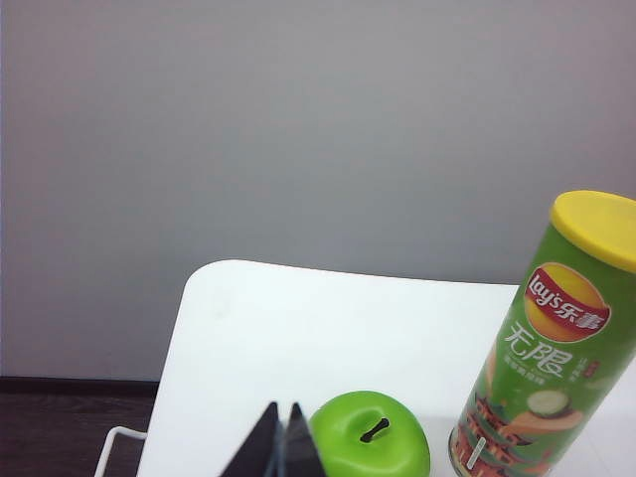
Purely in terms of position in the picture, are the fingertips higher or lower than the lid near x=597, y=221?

lower

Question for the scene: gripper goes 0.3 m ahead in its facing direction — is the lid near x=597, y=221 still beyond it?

no

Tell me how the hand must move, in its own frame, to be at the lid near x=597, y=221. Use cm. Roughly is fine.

right: 14 cm, down: 2 cm, forward: 14 cm

